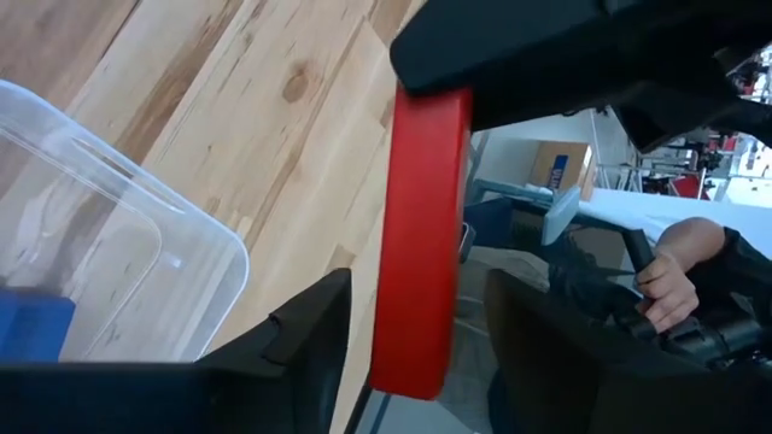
Tell me how wide the red bar at 430,138 is. In inches, please. Answer: It measures about 0.7 in.
Give an estimate of the overall length of the red bar at 430,138. In inches, please. Answer: around 2.9 in
